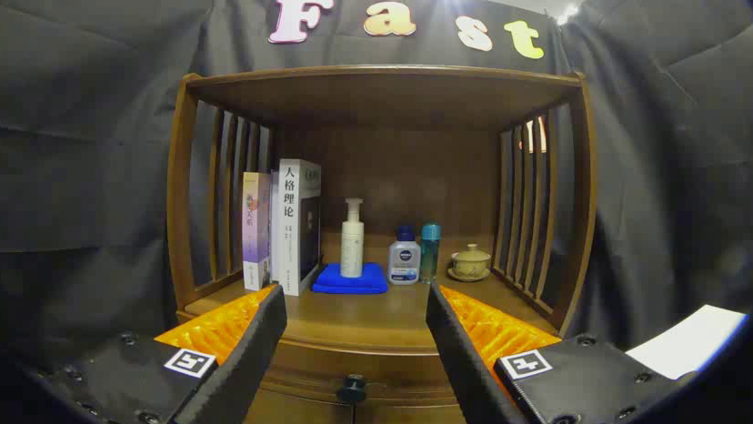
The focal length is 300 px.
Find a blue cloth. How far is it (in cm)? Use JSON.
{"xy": [331, 284], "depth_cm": 49.2}
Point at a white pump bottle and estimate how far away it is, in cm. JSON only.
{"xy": [351, 227], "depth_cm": 55.9}
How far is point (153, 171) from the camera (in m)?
0.798
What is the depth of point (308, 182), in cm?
52.8
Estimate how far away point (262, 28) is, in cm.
130.3
